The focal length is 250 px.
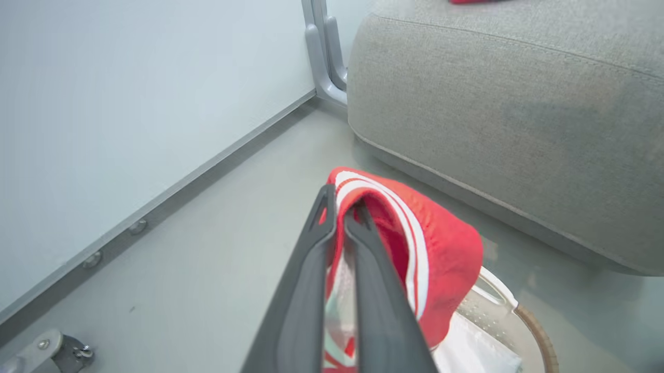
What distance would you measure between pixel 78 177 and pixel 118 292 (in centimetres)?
24.5

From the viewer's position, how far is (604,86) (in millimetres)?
227

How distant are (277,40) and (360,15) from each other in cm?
28.3

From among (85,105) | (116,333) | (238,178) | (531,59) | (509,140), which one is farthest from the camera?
(238,178)

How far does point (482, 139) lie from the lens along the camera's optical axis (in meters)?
0.328

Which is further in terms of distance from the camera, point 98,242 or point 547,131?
point 98,242

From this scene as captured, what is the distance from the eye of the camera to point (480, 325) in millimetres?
311

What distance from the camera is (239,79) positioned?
530 millimetres

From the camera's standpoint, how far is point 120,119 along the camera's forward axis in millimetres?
408

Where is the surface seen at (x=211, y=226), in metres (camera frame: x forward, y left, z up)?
(0.563, 0.272, -0.066)

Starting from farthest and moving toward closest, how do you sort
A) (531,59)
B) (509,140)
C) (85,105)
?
1. (85,105)
2. (509,140)
3. (531,59)

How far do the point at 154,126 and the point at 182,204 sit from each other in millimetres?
221

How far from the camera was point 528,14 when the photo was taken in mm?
261

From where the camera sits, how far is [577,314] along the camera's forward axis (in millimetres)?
377

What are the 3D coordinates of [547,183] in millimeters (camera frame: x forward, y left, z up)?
(306, -270, 18)

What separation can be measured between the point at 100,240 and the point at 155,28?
1.340ft

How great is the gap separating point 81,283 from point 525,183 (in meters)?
0.844

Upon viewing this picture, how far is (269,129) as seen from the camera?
74.4 centimetres

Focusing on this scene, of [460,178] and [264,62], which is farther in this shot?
[264,62]

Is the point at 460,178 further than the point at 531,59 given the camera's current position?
Yes

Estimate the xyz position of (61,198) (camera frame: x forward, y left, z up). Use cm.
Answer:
(39.6, 45.5, -0.2)

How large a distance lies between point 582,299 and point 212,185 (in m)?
0.787

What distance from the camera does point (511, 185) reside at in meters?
0.341
